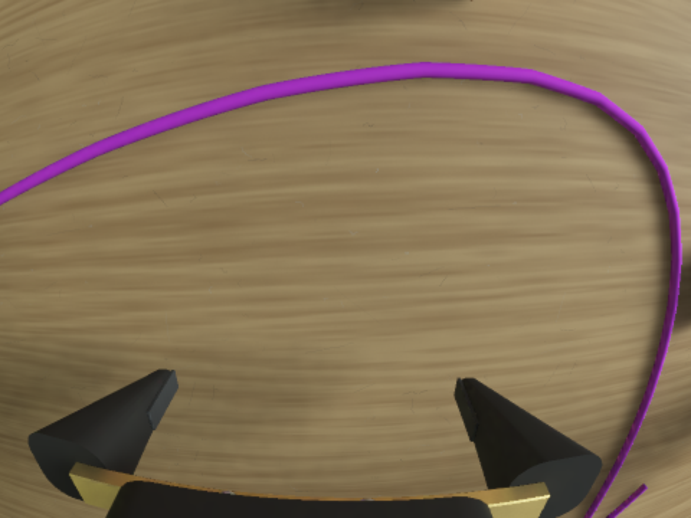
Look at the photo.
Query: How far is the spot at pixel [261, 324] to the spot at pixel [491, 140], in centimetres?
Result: 12.6
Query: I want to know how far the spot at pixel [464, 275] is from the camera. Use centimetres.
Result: 17.2
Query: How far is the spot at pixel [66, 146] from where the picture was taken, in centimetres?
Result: 15.0
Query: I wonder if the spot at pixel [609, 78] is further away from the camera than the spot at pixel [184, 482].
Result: no
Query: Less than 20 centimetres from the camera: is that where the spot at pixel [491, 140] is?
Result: yes
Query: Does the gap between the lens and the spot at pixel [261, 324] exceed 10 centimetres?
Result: yes
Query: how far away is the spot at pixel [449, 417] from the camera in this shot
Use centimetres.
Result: 19.8
